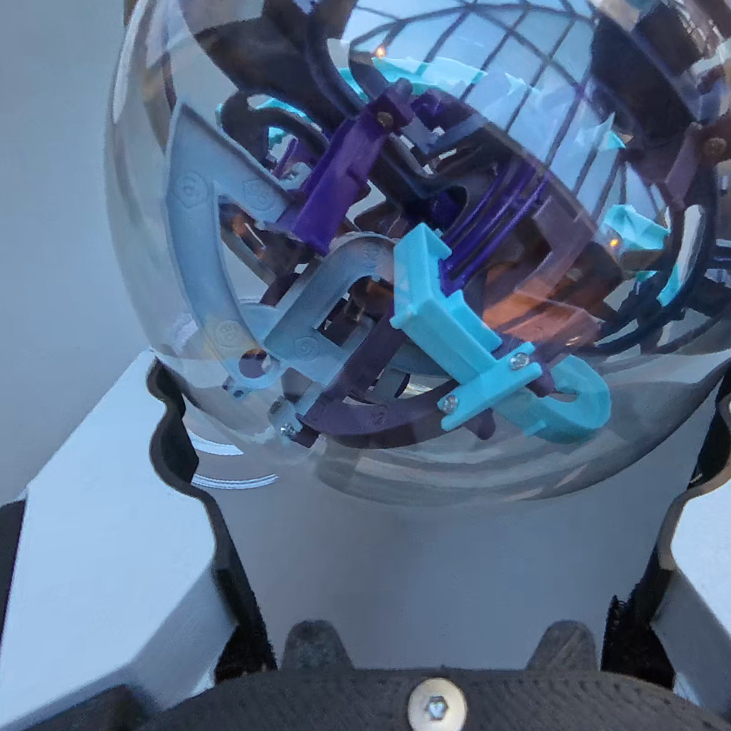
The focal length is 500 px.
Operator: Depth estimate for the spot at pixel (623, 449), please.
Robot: ~0.100 m
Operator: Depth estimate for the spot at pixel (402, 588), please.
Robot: ~0.273 m
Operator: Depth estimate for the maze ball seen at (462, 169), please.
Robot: ~0.085 m
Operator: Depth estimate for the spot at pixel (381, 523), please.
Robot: ~0.282 m
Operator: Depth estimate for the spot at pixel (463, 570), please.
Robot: ~0.276 m
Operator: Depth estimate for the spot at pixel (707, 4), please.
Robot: ~0.070 m
